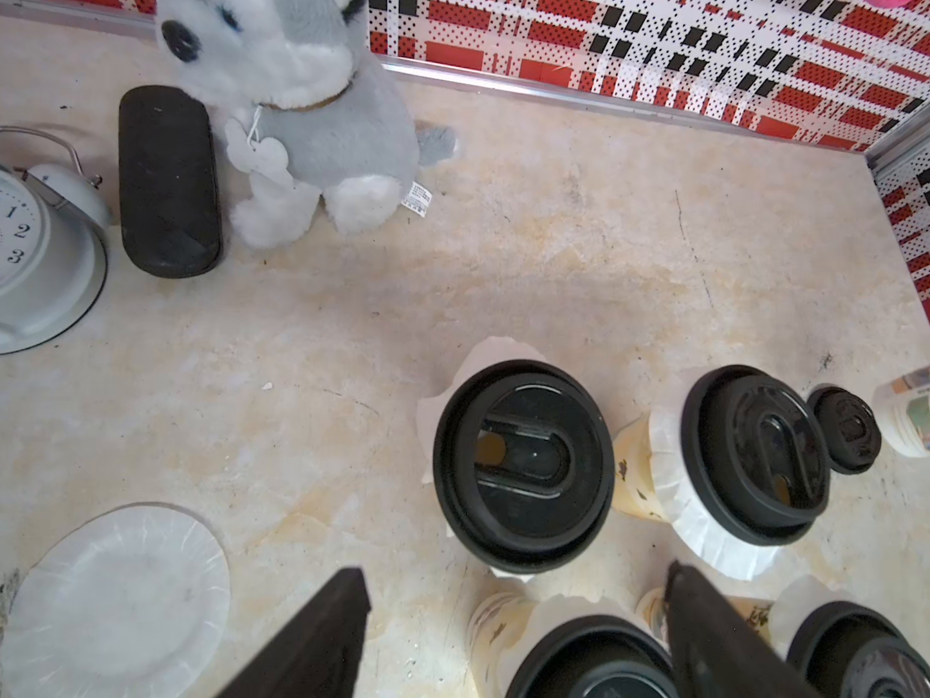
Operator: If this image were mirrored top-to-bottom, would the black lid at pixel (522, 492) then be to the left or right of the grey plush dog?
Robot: right
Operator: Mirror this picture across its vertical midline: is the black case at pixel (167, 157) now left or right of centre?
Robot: right
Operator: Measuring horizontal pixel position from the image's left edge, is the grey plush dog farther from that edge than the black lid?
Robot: no
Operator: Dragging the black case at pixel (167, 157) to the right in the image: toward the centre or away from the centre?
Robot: toward the centre
